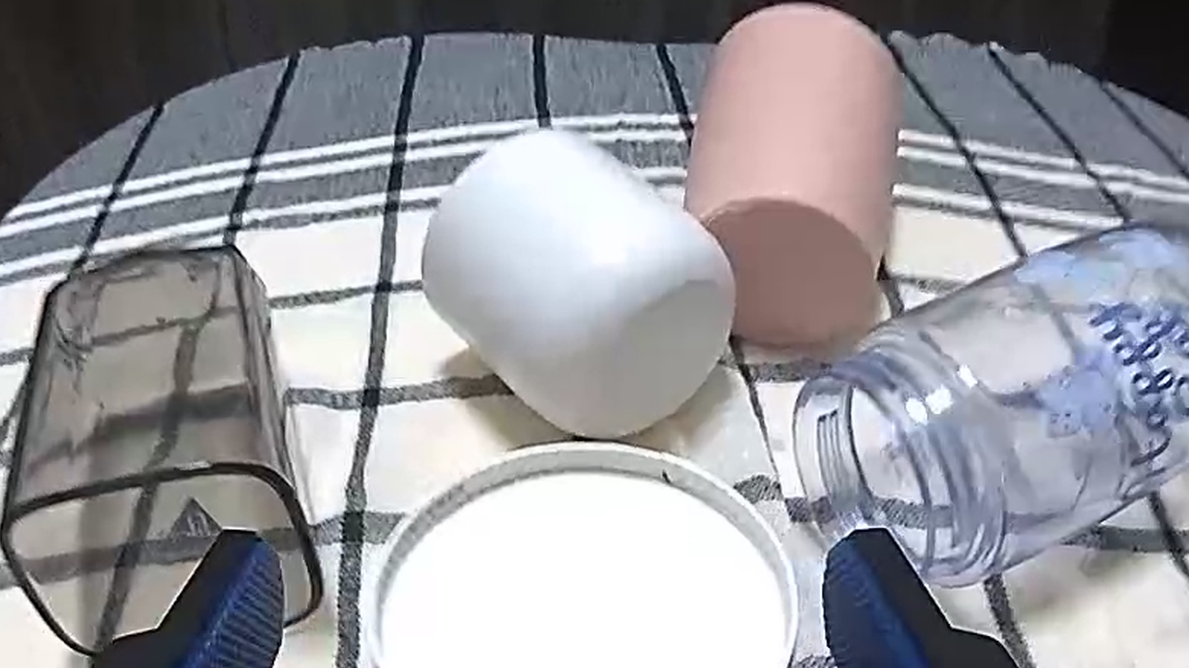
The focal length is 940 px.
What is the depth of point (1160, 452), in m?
0.185
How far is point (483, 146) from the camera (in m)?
0.389
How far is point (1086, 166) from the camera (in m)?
0.374
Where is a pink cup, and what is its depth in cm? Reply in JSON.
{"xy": [795, 145], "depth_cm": 26.7}
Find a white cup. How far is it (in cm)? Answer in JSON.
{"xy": [583, 289], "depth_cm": 22.2}
